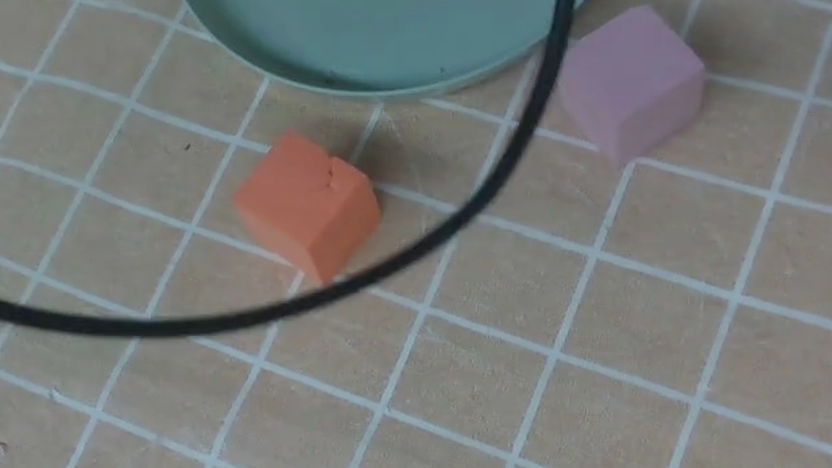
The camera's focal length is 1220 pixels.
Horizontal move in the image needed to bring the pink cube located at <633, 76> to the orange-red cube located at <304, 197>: left.
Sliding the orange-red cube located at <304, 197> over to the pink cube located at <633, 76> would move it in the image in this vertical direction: up.
